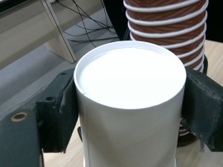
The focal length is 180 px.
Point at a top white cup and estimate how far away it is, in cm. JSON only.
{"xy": [130, 92], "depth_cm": 8.0}
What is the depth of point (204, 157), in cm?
26.4
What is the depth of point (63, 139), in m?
0.075
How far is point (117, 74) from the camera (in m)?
0.090
